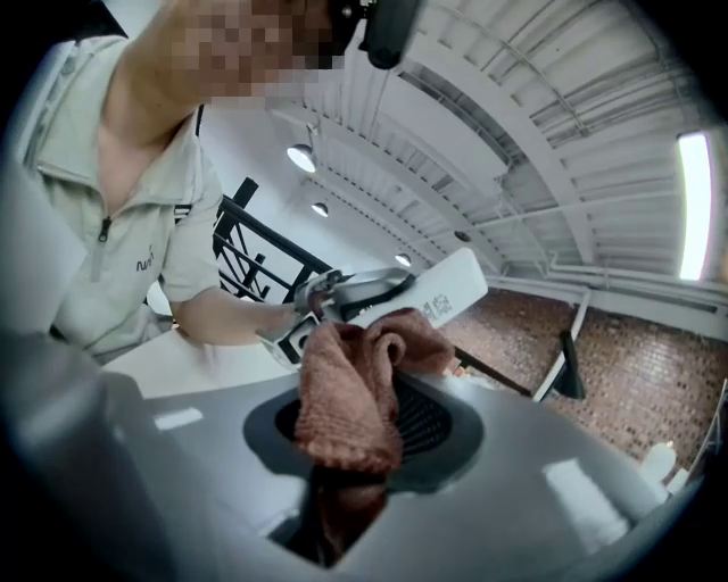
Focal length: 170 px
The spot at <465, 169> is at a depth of 1.6 meters.
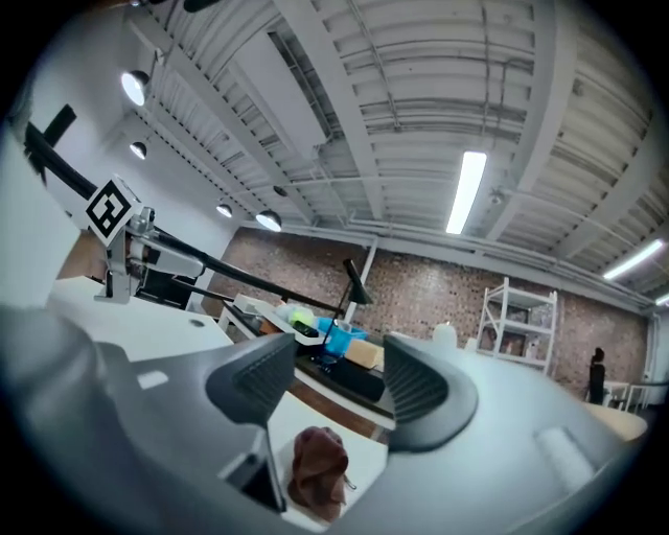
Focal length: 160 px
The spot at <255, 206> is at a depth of 4.5 meters.
